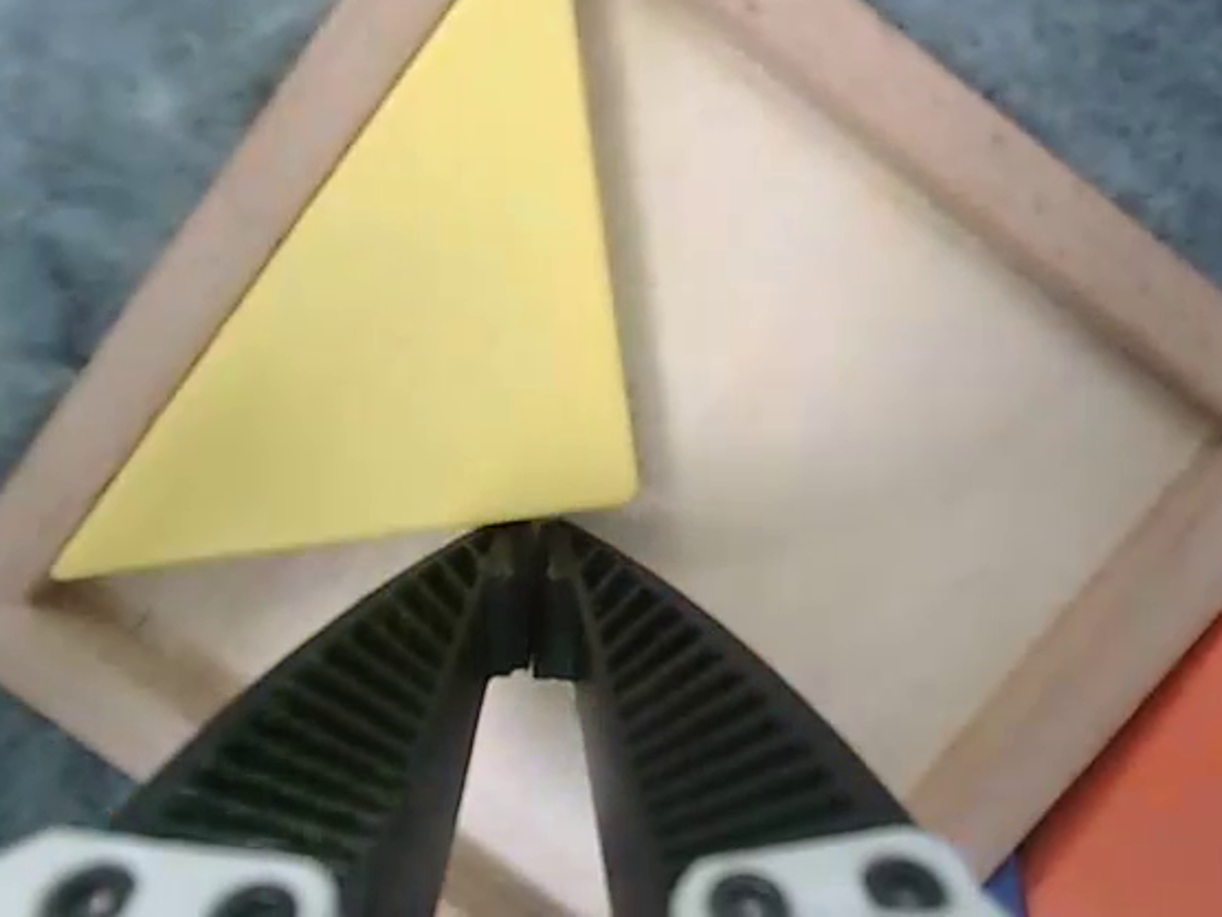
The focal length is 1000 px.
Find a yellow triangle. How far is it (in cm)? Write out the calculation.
Pixel: (412, 324)
Edge pixels: (294, 225), (637, 468)
Size in pixels = √((637 − 294)² + (468 − 225)²) = 420 px
Physical size ≈ 4.9 cm
Depth = focal length × physical size / size in pixels = 1000 × 4.9 / 420 = 11.7 cm
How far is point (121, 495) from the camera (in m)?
0.120
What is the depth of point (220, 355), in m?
0.118
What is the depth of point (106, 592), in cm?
12.8
